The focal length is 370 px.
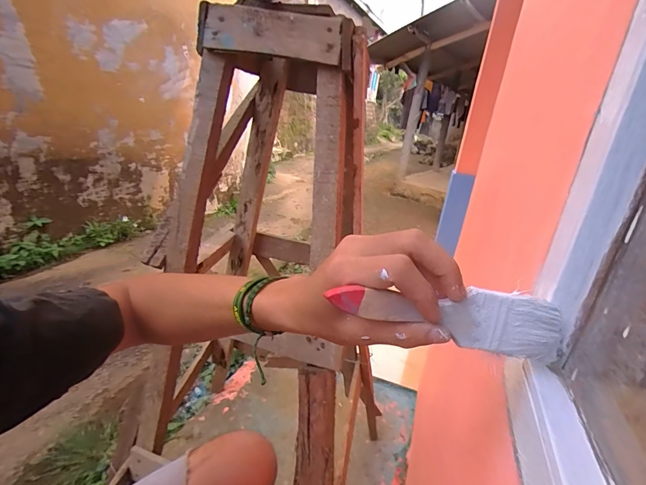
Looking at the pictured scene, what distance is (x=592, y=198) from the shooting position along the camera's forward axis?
0.834ft

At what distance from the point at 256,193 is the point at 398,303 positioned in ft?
2.273

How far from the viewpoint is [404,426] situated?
3.887 feet

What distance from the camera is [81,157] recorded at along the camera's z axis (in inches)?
89.55

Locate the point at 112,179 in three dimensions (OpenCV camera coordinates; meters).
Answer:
(-1.427, -0.424, 2.480)

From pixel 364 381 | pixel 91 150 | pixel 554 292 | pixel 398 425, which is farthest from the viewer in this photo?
pixel 91 150

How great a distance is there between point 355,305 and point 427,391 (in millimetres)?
1174

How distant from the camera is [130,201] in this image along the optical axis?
8.660ft

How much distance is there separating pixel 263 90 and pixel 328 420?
661 millimetres

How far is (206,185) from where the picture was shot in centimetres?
60.1

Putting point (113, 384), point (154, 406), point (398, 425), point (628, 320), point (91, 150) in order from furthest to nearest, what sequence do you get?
point (91, 150) → point (113, 384) → point (398, 425) → point (154, 406) → point (628, 320)

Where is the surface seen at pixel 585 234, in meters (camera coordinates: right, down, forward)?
(0.188, -0.006, 0.263)

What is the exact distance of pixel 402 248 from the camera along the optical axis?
24.5 cm

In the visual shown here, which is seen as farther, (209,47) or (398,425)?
(398,425)

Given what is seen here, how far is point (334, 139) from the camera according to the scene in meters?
0.543

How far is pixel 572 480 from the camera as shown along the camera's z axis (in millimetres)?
199

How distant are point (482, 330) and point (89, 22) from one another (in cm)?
263.3

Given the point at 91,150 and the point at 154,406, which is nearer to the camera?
the point at 154,406

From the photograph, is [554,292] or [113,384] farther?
[113,384]

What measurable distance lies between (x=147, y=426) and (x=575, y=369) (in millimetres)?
708

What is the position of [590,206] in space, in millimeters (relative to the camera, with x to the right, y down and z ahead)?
(187, -25, 256)

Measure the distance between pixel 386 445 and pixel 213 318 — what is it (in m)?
0.985

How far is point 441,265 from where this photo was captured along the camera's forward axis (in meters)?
0.243
